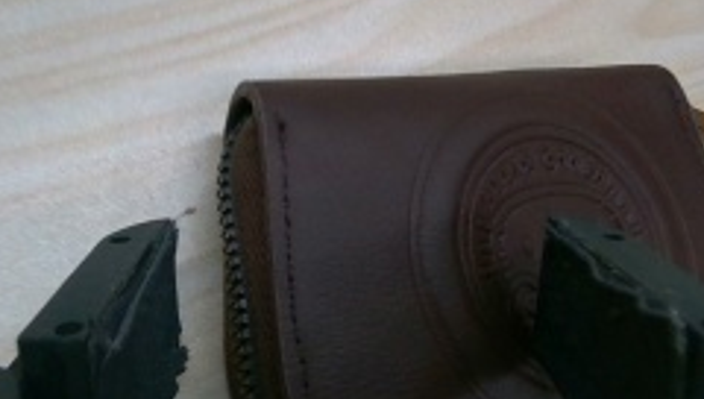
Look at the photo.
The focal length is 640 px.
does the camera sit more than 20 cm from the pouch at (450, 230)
Nope
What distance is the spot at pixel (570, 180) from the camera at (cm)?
Around 10.7 cm
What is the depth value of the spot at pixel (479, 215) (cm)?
Around 9.7 cm
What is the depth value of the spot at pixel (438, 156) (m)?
Around 0.097 m
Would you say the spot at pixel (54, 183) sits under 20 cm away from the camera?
Yep
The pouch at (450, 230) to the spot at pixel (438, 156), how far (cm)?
Around 1.1 cm
